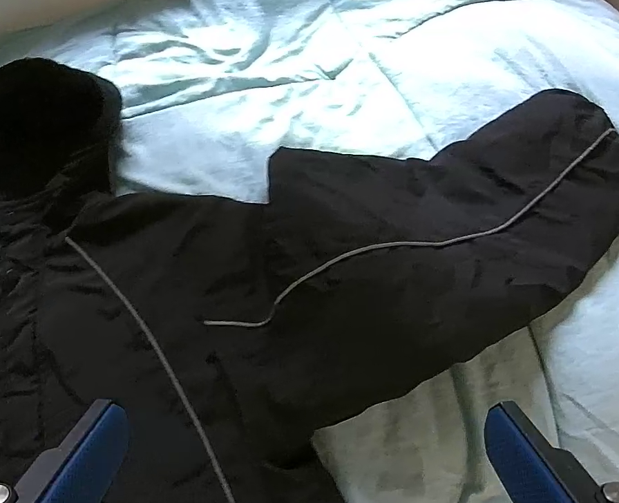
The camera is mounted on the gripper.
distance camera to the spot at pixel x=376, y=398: 27 cm
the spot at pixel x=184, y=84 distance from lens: 53 cm
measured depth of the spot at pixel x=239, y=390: 30 cm
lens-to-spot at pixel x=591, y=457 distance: 26 cm
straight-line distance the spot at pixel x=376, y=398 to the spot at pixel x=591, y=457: 20 cm
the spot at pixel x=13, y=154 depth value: 41 cm
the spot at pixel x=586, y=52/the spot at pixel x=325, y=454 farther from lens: the spot at pixel x=586, y=52
